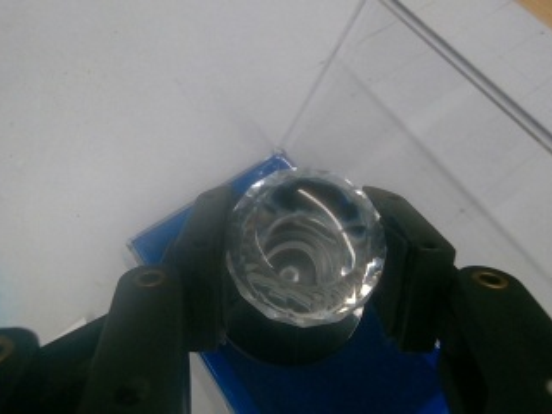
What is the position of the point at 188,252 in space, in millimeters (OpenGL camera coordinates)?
(-18, -10, -78)

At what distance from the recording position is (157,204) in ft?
0.62

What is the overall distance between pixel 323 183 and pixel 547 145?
19.7cm

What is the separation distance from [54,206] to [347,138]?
15.9 cm

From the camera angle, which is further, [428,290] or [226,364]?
[226,364]

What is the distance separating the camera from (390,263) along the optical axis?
8.5cm

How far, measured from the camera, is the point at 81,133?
0.20 meters

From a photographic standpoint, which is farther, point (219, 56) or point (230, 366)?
point (219, 56)

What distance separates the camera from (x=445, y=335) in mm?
74

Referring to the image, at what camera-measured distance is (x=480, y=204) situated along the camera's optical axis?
0.20 m

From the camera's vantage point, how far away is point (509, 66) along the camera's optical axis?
0.24 m

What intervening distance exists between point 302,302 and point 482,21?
0.874ft

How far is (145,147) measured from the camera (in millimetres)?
201

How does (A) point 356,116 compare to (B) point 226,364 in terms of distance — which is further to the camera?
(A) point 356,116

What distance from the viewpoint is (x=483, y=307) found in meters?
0.06

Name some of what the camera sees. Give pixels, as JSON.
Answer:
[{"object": "faceted clear stamp", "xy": [304, 247]}]

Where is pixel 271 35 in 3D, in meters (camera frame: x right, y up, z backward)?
(-0.003, 0.110, -0.239)

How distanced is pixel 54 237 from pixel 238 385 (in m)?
0.11
